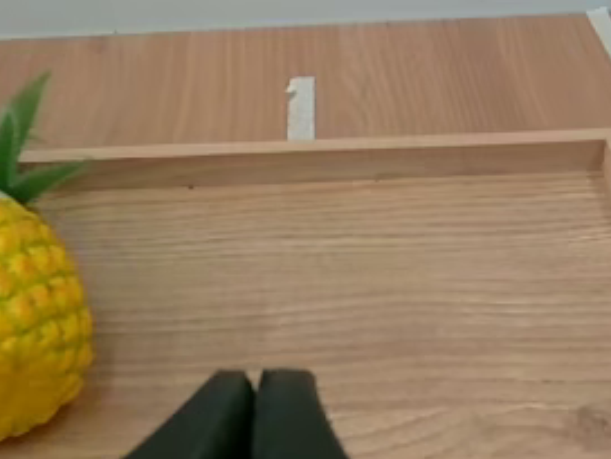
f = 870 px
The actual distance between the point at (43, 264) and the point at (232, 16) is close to 26.6cm.
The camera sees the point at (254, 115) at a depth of 41.3cm.
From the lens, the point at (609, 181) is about 33.4cm away.
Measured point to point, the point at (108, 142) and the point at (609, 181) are 22.0cm apart.
